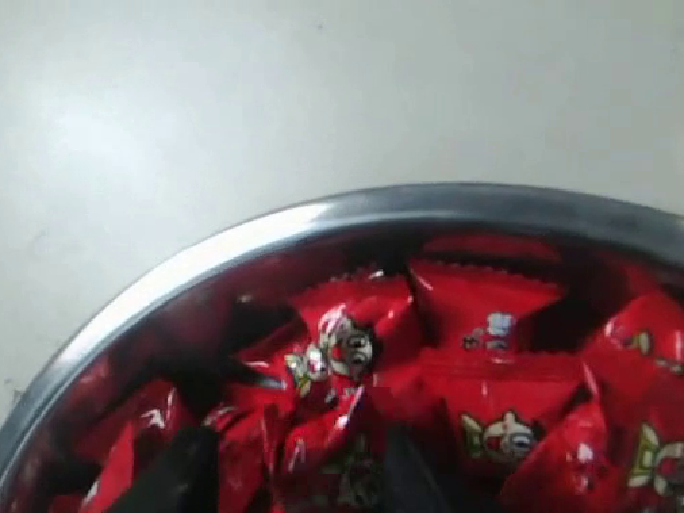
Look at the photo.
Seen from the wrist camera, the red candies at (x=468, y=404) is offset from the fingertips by 32 mm right.
